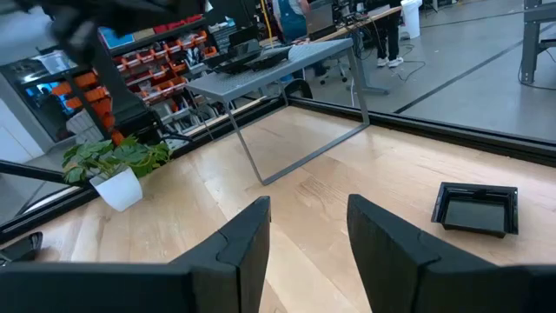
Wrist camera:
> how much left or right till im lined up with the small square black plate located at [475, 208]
17.7 centimetres to the right.
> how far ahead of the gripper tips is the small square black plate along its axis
13.7 centimetres.
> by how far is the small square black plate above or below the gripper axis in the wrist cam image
8.3 centimetres down.
